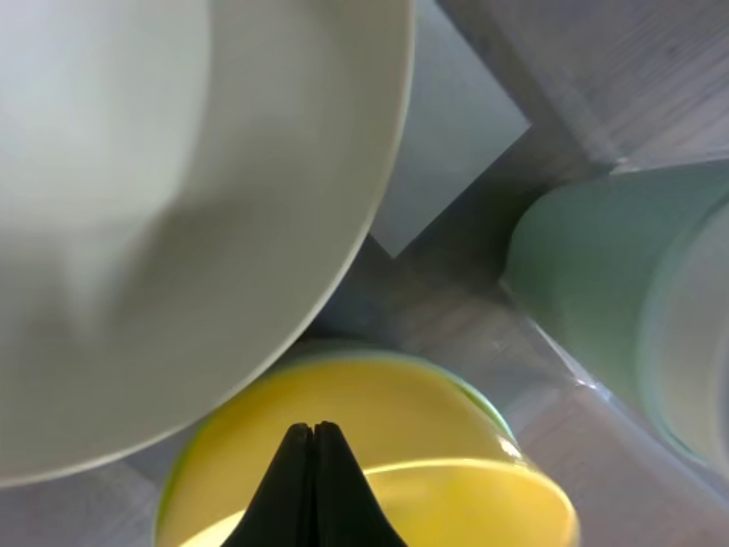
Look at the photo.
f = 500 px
The z-distance from the camera to the surface at <558, 400> is 226 mm.
For the surface at <327, 295> versus the surface at <190, 257>, closer to the camera is the surface at <327, 295>.
The distance from the camera to the surface at <44, 210> is 141 mm.
The straight-line distance between the surface at <190, 257> and the surface at <406, 104> is 79 mm.
